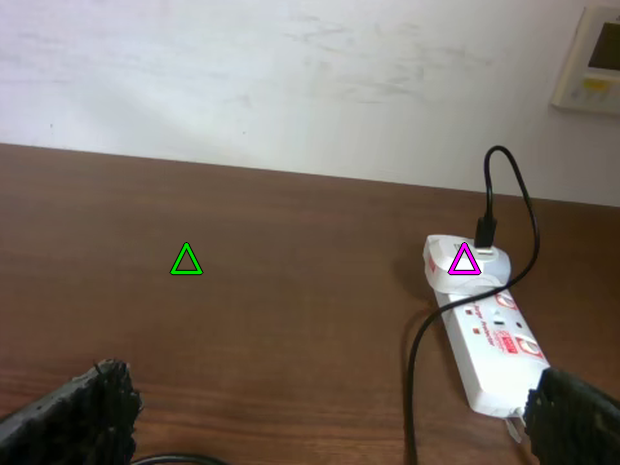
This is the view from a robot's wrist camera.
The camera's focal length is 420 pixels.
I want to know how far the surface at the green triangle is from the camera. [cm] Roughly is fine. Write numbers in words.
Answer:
Forty-one centimetres.
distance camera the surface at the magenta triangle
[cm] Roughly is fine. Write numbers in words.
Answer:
Thirty-five centimetres.
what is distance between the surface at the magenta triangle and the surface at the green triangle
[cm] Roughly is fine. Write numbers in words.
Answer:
Twenty-six centimetres.
